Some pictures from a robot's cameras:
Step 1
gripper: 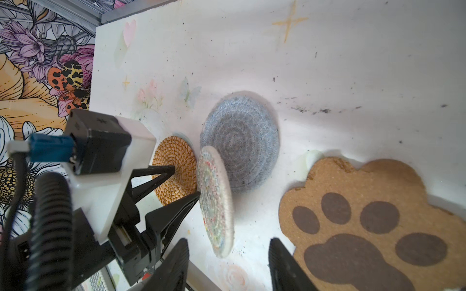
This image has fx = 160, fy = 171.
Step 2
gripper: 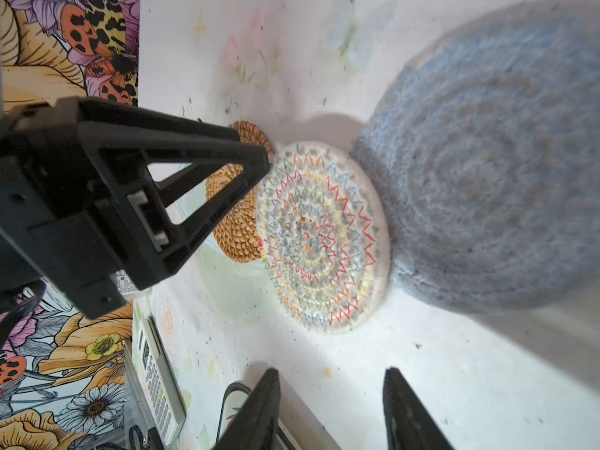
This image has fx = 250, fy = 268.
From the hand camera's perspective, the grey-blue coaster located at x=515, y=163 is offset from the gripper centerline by 69 mm up.
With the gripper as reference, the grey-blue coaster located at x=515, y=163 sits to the right.
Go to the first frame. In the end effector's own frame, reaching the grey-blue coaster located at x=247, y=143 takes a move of 23 mm right, 15 mm up and 103 mm forward.
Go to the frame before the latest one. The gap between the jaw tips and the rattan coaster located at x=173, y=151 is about 180 mm.
